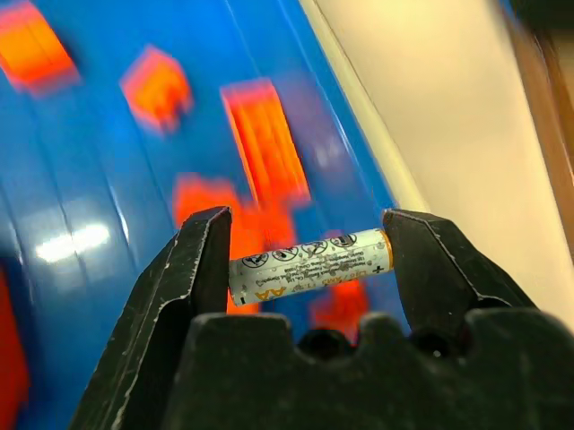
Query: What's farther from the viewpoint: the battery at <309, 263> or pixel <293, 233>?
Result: Pixel <293, 233> is further away.
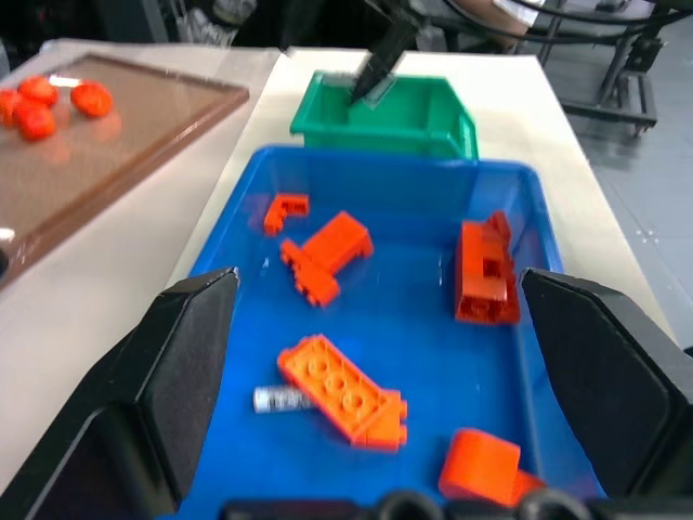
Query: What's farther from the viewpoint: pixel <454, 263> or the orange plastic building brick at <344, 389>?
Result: Pixel <454, 263> is further away.
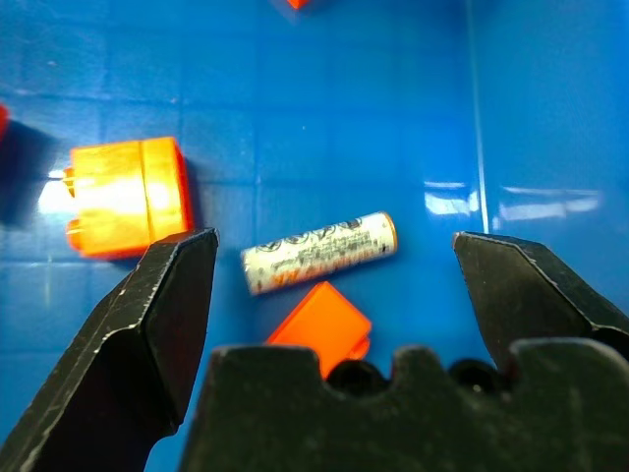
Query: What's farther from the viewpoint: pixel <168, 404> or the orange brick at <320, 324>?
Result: The orange brick at <320, 324> is further away.
